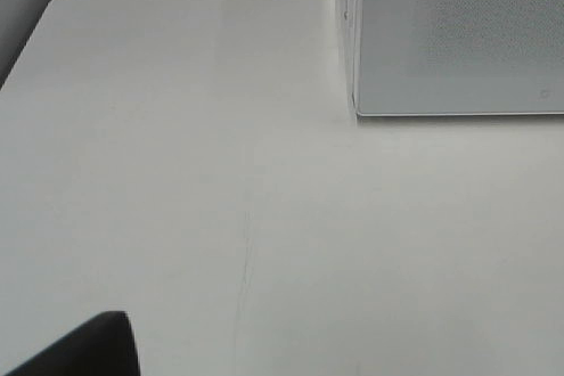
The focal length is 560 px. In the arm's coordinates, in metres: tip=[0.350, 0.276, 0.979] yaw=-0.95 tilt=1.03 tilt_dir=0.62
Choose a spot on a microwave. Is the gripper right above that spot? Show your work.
Microwave: at (456, 34)
Where the gripper would land: below the image
Offset right in the image ≈ 0.085 m
Offset up in the image ≈ 0.362 m
Image right, in the arm's axes = (cos(yaw), sin(yaw)) = (cos(-0.95), sin(-0.95)) = (0.582, -0.813)
Image up, in the arm's axes = (-sin(yaw), cos(yaw)) = (0.813, 0.582)
Move = offset right × image right + offset up × image up = 0.085 × (0.582, -0.813) + 0.362 × (0.813, 0.582) = (0.344, 0.142) m
New position = tip + move = (0.350, 0.276) + (0.344, 0.142) = (0.694, 0.418) m
Distance to move = √(0.344² + 0.142²) = 0.372 m
Lined up (within 0.02 m)? 0.372 ≥ 0.02, so no
